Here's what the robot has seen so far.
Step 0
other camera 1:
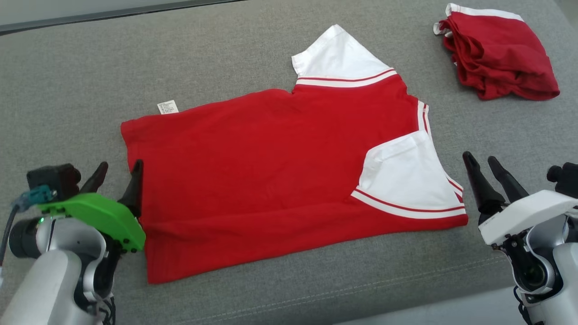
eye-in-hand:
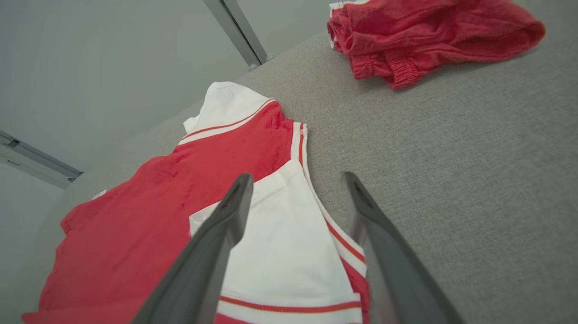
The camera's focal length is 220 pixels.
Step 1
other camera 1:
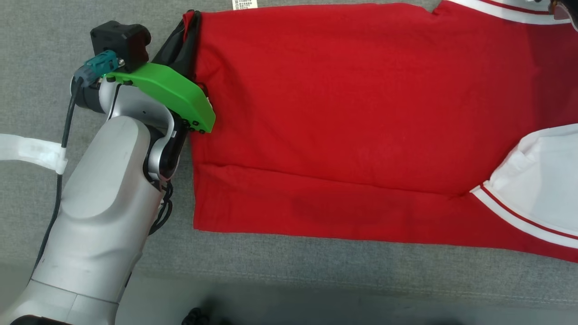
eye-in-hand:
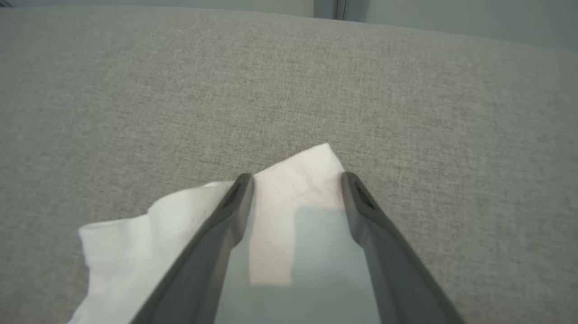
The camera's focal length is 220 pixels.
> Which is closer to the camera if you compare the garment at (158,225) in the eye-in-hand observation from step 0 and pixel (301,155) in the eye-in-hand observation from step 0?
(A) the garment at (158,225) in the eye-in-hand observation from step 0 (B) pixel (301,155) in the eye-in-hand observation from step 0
(B)
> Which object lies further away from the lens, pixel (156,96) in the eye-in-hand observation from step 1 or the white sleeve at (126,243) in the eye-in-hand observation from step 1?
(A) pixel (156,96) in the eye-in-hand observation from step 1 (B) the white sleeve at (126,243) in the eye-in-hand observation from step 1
(A)
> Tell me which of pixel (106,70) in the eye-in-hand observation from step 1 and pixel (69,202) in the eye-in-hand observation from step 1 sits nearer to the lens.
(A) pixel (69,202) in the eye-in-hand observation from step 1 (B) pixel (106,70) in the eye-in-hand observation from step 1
(A)
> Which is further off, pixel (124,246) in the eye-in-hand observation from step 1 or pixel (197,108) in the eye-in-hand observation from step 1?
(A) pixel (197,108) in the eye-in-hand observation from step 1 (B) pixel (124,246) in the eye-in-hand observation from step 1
(A)
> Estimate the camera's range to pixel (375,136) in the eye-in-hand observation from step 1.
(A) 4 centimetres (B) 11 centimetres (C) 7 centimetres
(B)
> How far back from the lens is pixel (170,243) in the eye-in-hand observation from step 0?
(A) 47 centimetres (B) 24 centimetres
(B)
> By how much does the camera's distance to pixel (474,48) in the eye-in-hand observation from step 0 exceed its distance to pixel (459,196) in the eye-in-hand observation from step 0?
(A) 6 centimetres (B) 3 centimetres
(B)
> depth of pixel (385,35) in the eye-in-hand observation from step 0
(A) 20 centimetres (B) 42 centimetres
(A)
